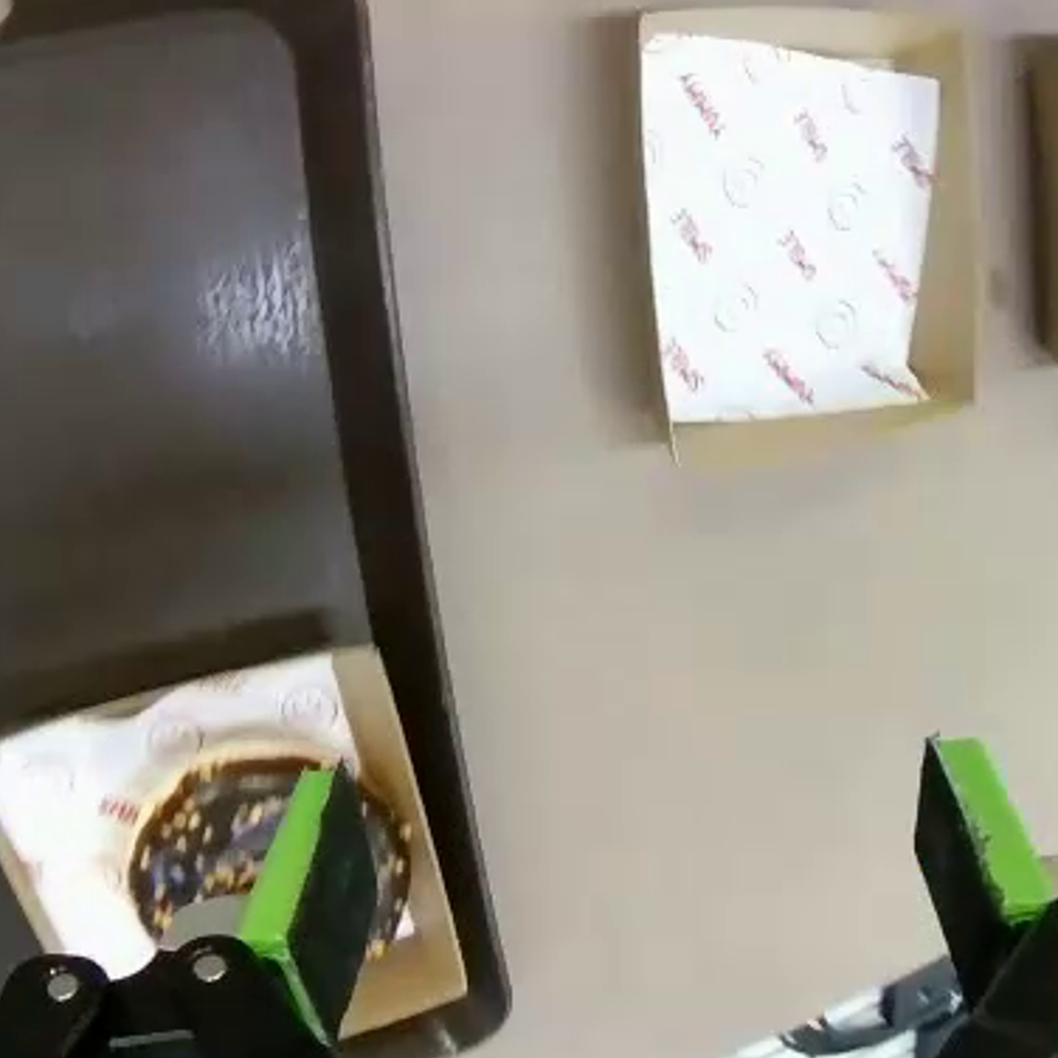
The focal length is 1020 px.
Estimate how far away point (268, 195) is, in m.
0.27
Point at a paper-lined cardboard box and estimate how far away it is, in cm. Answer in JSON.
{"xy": [924, 49], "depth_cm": 34.5}
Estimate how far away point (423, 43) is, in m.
0.29
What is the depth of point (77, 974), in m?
0.08
